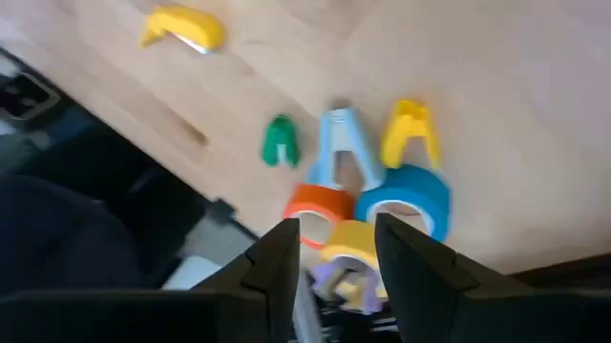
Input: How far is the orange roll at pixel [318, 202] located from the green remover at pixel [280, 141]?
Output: 2.2 inches
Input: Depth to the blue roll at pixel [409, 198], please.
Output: 7.6 inches
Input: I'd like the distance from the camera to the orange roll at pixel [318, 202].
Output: 9.3 inches
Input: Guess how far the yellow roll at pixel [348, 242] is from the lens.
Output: 8.4 inches
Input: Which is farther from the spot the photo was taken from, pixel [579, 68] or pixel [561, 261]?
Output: Pixel [561, 261]
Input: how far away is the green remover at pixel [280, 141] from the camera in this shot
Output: 8.6 inches
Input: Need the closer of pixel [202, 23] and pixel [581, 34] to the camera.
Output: Pixel [581, 34]
